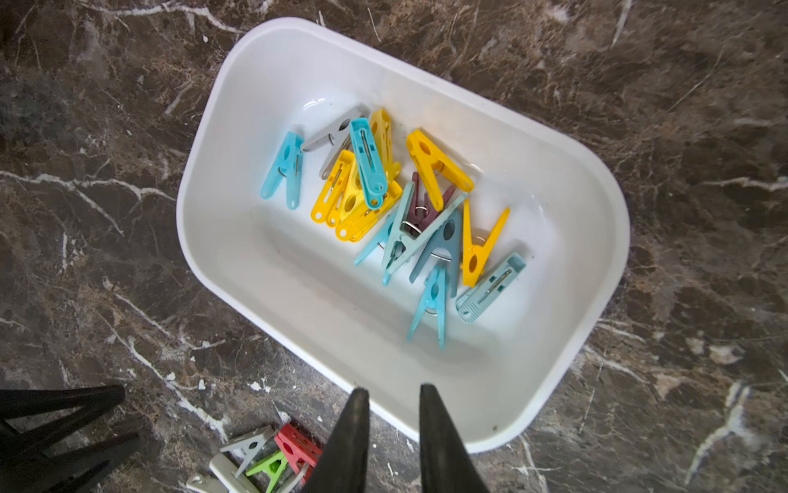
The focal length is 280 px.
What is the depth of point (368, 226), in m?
0.208
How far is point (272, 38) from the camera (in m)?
0.164
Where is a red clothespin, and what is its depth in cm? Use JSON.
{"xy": [302, 452], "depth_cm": 23.1}
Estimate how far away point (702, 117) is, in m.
0.166
